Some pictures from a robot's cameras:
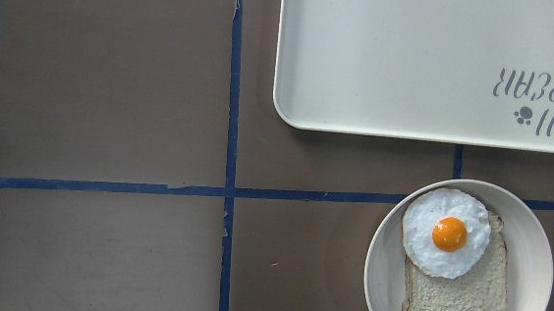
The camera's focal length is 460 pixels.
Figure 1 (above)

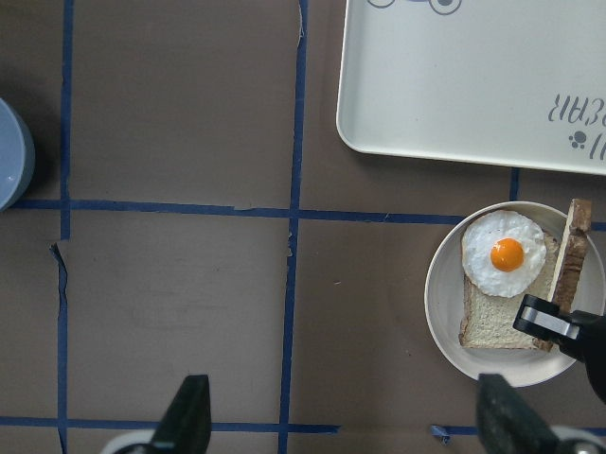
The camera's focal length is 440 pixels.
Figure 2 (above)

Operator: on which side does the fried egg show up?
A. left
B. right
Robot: B.
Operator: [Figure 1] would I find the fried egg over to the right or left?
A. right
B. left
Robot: A.
